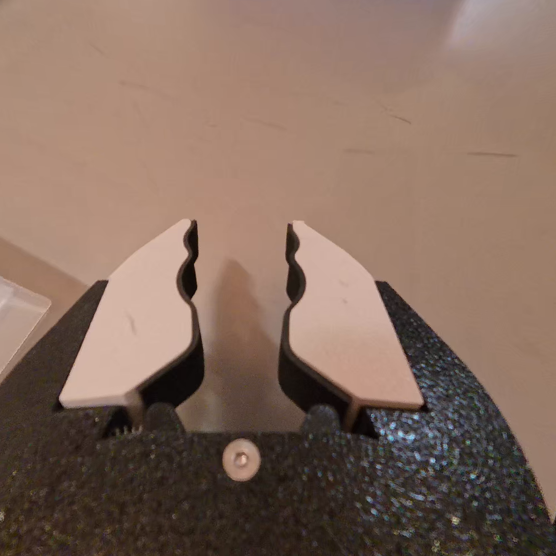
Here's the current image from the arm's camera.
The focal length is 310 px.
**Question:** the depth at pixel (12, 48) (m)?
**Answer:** Around 0.21 m.

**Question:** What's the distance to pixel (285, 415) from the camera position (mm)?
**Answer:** Around 170 mm.

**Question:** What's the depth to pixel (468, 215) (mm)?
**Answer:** Around 210 mm.

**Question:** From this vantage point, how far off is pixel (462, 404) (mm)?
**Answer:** Around 68 mm.

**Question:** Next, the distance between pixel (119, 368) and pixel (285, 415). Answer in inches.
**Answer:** Around 5 in.

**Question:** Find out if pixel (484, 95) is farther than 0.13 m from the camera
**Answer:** Yes.

